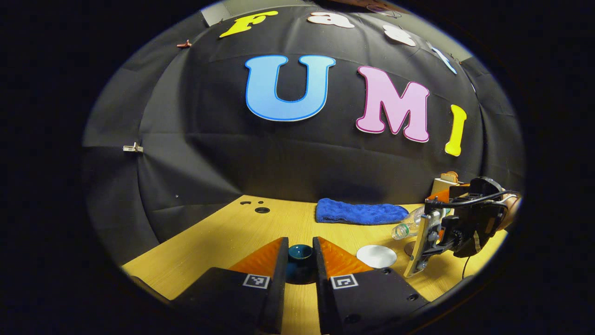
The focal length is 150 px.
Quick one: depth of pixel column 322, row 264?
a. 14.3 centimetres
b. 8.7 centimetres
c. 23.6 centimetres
b.
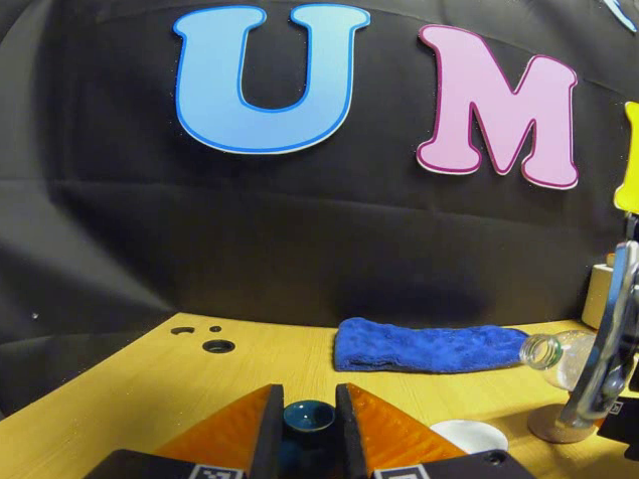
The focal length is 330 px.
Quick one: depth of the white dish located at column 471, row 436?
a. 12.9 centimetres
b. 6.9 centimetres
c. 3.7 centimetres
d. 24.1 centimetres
d.
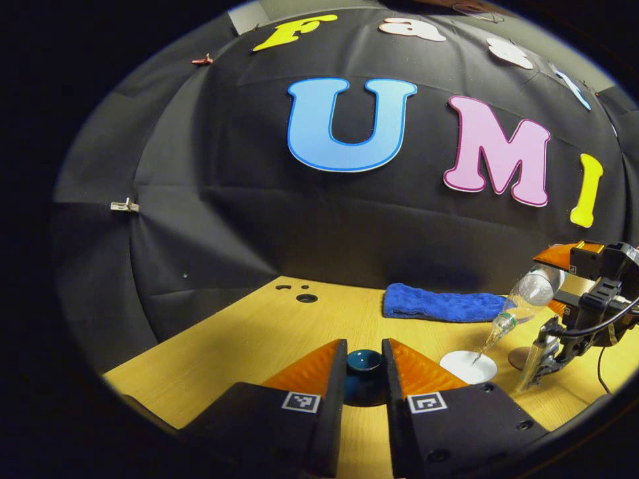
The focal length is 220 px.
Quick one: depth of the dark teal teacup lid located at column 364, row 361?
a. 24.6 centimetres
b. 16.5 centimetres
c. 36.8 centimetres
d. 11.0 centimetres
d.
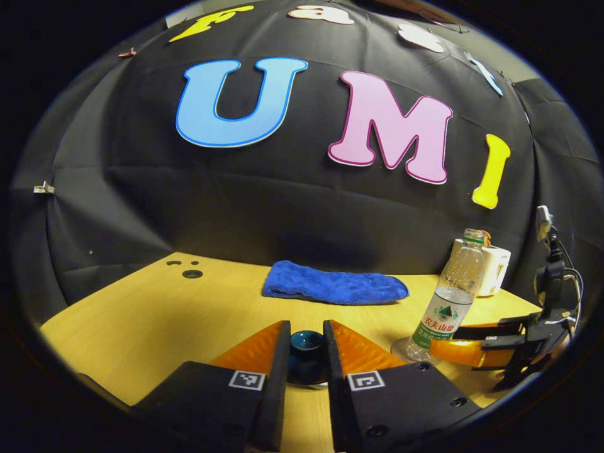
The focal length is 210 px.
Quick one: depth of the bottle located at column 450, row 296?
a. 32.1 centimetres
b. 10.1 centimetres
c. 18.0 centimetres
c.
